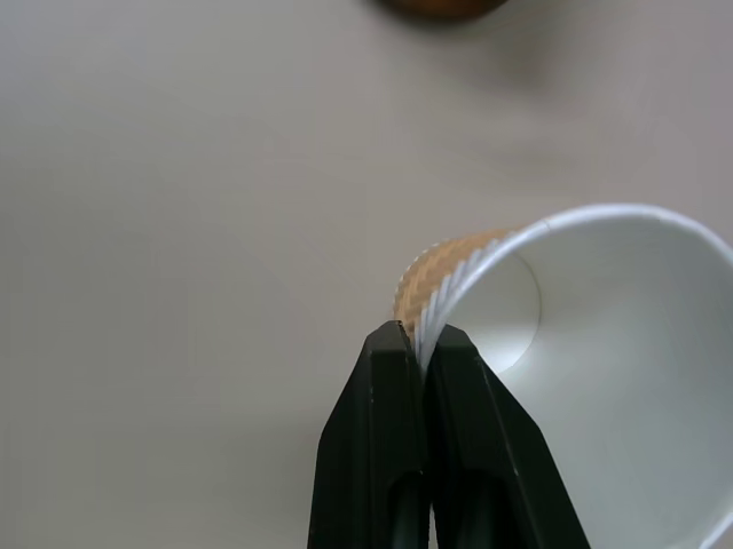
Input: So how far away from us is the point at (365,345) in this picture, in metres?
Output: 0.076
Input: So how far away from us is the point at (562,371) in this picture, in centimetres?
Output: 13.3
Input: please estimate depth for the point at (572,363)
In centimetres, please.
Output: 13.1
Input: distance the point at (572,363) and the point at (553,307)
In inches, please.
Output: 0.7
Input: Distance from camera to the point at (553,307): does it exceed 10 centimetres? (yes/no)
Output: yes
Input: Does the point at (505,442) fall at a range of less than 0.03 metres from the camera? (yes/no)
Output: no
